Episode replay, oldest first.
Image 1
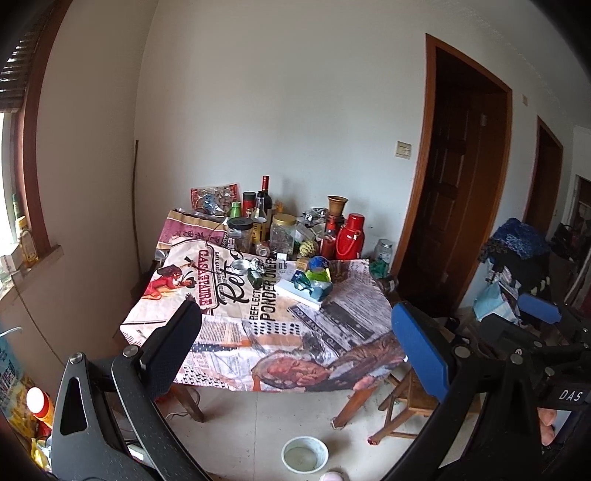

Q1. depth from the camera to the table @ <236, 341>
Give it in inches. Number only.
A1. 18.7

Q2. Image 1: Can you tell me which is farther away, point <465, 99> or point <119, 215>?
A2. point <465, 99>

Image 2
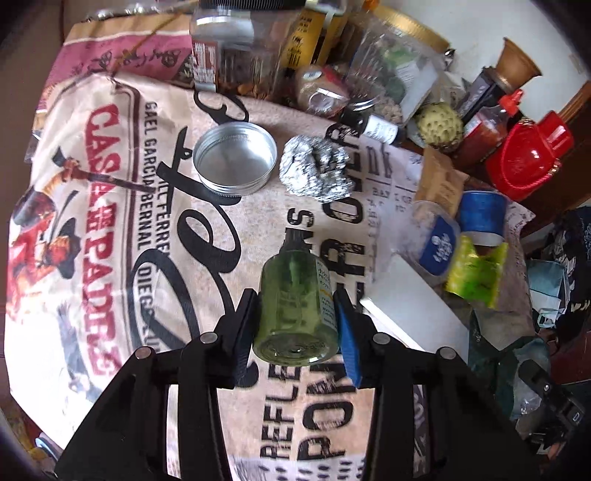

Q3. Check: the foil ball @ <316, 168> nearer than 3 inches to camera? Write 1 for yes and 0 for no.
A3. 0

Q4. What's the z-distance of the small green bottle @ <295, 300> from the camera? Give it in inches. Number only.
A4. 3.8

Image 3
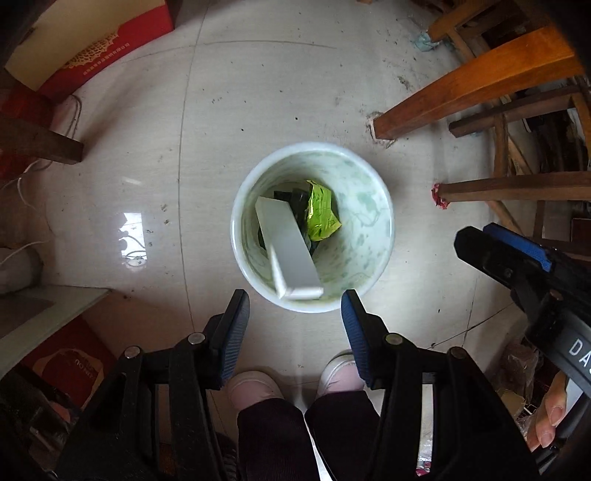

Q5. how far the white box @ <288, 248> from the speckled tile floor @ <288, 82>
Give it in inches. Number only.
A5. 13.0

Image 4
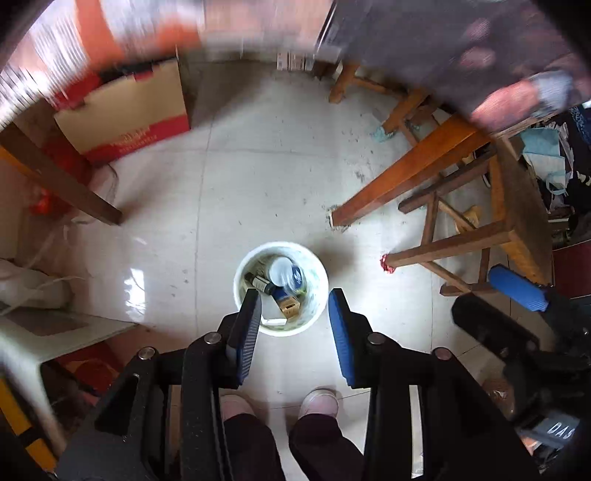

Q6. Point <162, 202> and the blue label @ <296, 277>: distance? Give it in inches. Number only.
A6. 16.6

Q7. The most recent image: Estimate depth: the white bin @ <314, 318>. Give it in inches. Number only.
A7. 16.3

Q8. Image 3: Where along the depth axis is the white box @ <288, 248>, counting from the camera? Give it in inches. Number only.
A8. 10.9

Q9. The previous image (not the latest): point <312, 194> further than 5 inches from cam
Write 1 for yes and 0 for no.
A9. 1

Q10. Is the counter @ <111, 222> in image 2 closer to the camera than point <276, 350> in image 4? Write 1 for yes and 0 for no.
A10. 1

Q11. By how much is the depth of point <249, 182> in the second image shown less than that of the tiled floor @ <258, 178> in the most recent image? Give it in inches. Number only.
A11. 18.3

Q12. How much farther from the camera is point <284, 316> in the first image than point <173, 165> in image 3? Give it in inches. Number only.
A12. 9.0

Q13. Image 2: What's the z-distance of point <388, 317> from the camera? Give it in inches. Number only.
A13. 5.9

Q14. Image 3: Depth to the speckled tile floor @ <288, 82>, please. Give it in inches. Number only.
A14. 14.5

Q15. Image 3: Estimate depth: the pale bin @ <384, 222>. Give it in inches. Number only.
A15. 10.0

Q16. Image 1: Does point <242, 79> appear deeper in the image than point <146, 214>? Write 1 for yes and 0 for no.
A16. 0

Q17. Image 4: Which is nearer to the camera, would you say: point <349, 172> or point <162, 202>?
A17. point <162, 202>

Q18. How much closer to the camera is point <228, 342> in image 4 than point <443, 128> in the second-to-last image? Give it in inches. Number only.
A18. 14.8

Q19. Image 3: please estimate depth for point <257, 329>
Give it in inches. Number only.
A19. 15.8

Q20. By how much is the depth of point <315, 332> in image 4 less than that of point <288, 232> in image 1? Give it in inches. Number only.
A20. 10.1

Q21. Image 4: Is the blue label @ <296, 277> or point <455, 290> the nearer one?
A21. blue label @ <296, 277>

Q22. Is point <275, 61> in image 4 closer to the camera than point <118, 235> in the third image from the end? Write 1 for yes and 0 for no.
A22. 0

